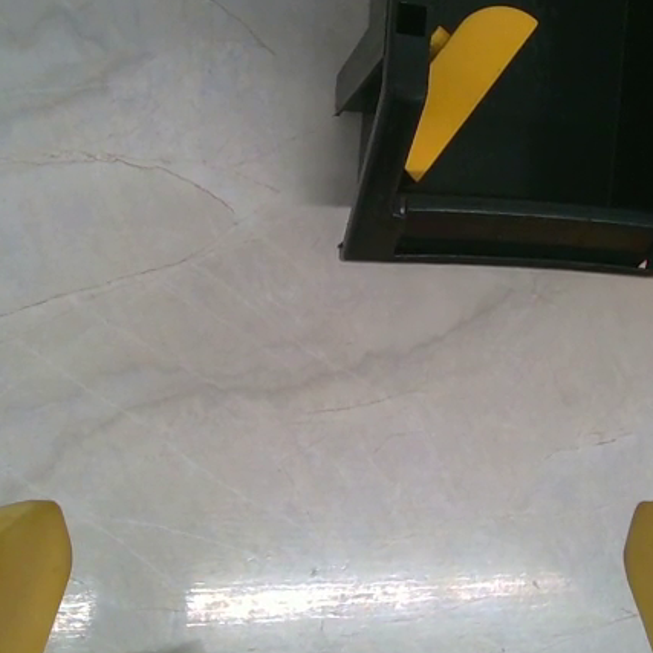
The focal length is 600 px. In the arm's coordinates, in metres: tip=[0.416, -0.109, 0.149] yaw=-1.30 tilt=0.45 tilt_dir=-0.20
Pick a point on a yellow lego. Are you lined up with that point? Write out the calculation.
Yellow lego: at (467, 77)
Going straight down, the gripper lands at: (268, 387)
Error right in the picture ≈ 0.058 m
Error up in the picture ≈ 0.100 m
Picture right, in the arm's axes = (cos(yaw), sin(yaw)) = (cos(-1.30), sin(-1.30)) = (0.267, -0.964)
Picture up, in the arm's axes = (-sin(yaw), cos(yaw)) = (0.964, 0.267)
Move = error right · picture right + error up · picture up = 0.058 · (0.267, -0.964) + 0.100 · (0.964, 0.267) = (0.112, -0.029) m
New position = tip + move = (0.416, -0.109) + (0.112, -0.029) = (0.528, -0.138) m
Length of the move = √(0.112² + (-0.029)²) = 0.116 m
Lined up (within 0.02 m)? 0.116 ≥ 0.02, so no
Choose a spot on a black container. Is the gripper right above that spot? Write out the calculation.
Black container: at (520, 230)
Going straight down, the gripper lands at: (268, 387)
Error right in the picture ≈ 0.074 m
Error up in the picture ≈ 0.053 m
Picture right, in the arm's axes = (cos(yaw), sin(yaw)) = (cos(-1.30), sin(-1.30)) = (0.267, -0.964)
Picture up, in the arm's axes = (-sin(yaw), cos(yaw)) = (0.964, 0.267)
Move = error right · picture right + error up · picture up = 0.074 · (0.267, -0.964) + 0.053 · (0.964, 0.267) = (0.071, -0.057) m
New position = tip + move = (0.416, -0.109) + (0.071, -0.057) = (0.487, -0.166) m
Length of the move = √(0.071² + (-0.057)²) = 0.091 m
Lined up (within 0.02 m)? 0.091 ≥ 0.02, so no
